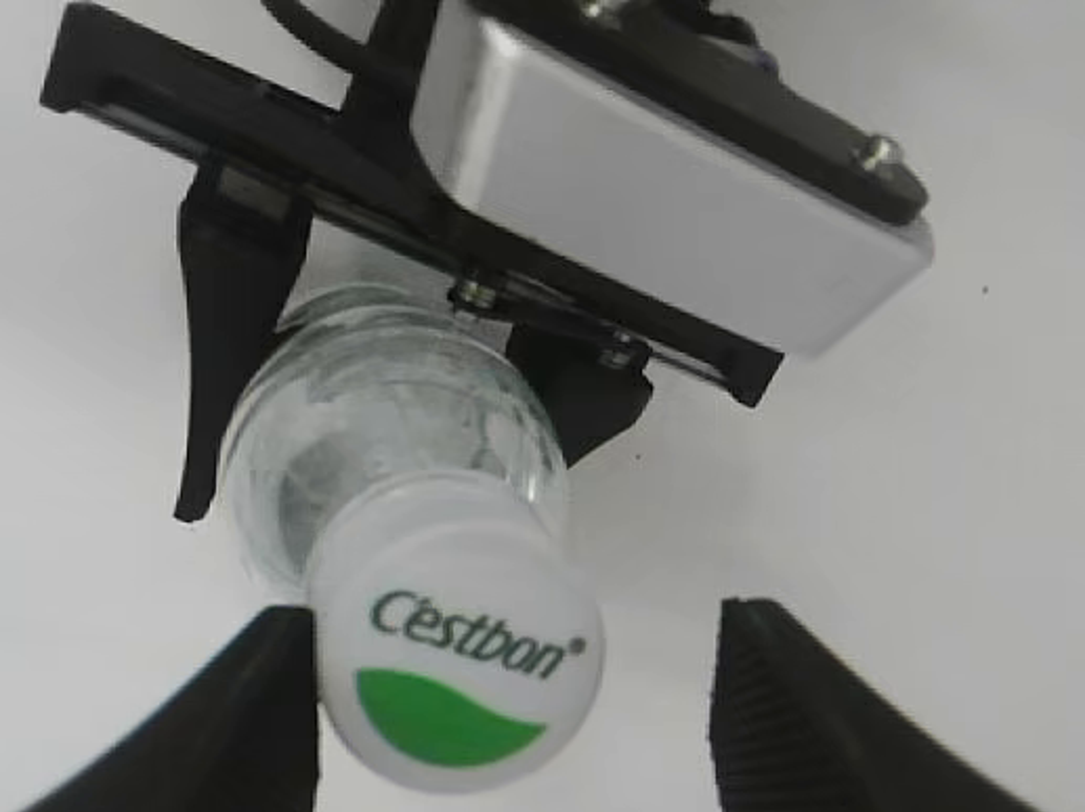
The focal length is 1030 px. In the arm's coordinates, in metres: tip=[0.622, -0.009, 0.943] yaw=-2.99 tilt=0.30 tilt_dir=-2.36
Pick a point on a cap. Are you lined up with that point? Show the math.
Cap: at (454, 628)
Where the gripper would land: (524, 680)
Error right in the image: about -0.012 m
Error up in the image: about 0.015 m
Image right, in the arm's axes = (cos(yaw), sin(yaw)) = (cos(-2.99), sin(-2.99)) = (-0.989, -0.151)
Image up, in the arm's axes = (-sin(yaw), cos(yaw)) = (0.151, -0.989)
Move = error right * image right + error up * image up = -0.012 * (-0.989, -0.151) + 0.015 * (0.151, -0.989) = (0.014, -0.013) m
New position = tip + move = (0.622, -0.009) + (0.014, -0.013) = (0.636, -0.022) m
Distance to move = sqrt(0.014^2 + (-0.013)^2) = 0.019 m
Lined up (within 0.02 m)? 0.019 < 0.02, so yes
